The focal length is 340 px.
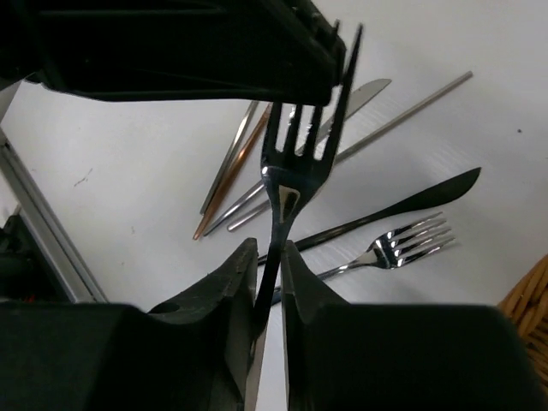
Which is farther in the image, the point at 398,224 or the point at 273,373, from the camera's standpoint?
the point at 273,373

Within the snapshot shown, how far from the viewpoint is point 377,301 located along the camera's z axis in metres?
0.250

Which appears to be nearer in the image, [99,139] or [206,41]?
[206,41]

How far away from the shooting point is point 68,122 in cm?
46.8

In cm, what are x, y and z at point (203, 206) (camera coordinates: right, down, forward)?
(-7.7, 0.4, 33.2)

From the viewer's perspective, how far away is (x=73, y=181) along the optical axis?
0.443 meters

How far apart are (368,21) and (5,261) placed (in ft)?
1.622

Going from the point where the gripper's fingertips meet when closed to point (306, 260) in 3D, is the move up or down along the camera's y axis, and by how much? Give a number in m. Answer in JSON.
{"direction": "down", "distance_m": 0.029}

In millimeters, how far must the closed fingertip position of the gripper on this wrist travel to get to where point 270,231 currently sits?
152

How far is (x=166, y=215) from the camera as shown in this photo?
35.8cm

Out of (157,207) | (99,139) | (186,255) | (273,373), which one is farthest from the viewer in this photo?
(99,139)

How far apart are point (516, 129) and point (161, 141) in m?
0.331

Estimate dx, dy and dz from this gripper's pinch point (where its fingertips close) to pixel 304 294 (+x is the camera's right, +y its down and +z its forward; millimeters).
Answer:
(12, 4, -65)

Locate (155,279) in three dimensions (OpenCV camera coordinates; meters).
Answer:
(-0.133, 0.081, 0.353)

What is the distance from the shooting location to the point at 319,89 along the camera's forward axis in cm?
9.4

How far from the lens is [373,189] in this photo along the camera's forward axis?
262mm

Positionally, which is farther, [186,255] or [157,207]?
[157,207]

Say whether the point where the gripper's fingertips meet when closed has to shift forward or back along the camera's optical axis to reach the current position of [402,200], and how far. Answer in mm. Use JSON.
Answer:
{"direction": "forward", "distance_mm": 102}

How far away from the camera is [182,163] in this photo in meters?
0.357

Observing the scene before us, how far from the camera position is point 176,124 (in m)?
0.369

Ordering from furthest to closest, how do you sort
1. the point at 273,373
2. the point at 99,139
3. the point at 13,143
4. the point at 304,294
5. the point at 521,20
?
the point at 13,143 → the point at 99,139 → the point at 273,373 → the point at 521,20 → the point at 304,294

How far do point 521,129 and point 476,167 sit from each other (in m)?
0.036

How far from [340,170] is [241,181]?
96 mm

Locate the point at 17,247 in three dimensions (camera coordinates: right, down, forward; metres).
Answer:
(-0.372, 0.063, 0.469)

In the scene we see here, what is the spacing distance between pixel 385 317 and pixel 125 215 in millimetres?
402

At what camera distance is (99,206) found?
1.345 ft

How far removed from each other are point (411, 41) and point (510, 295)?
200 millimetres
